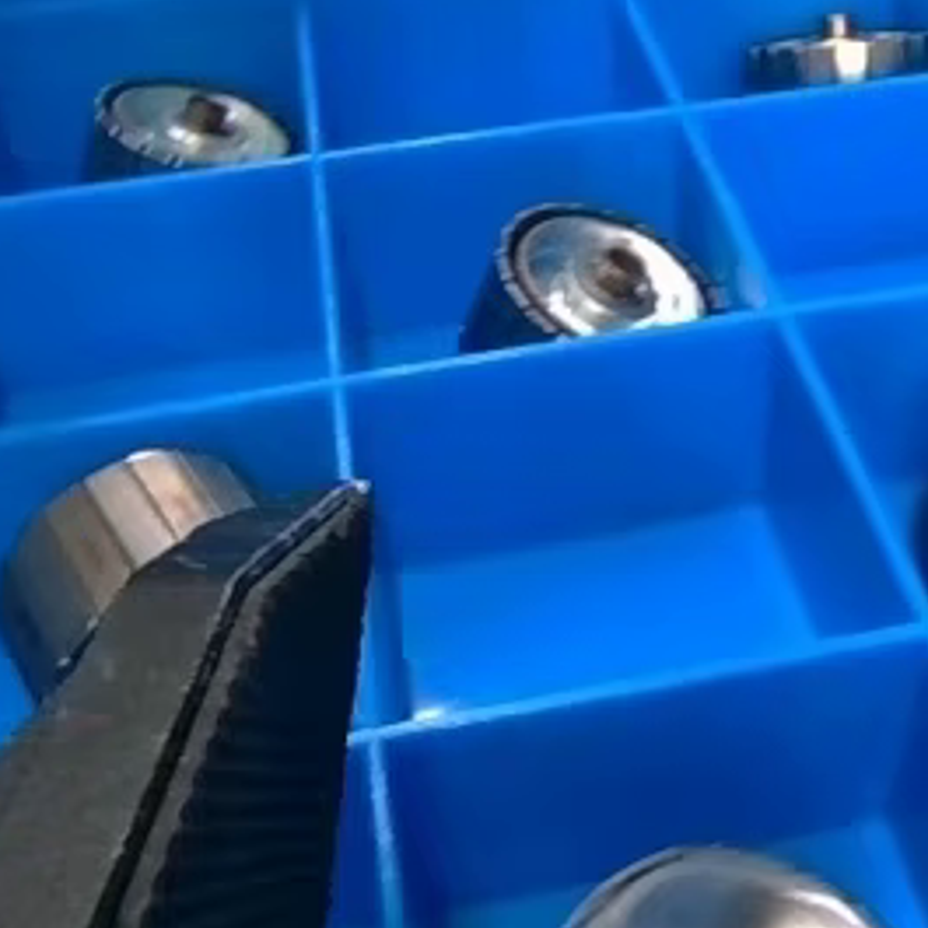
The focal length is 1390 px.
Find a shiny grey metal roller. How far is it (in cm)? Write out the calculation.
Location: (155, 499)
Endpoints: (5, 635), (201, 455)
Apparent size = √((201 - 5)² + (635 - 455)²) = 266 px
Real size ≈ 2.8 cm
Depth = focal length · real size / apparent size = 1390 · 2.8 / 266 = 14.6 cm
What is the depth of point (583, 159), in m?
0.199
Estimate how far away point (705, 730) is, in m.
0.135
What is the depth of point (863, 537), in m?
0.154
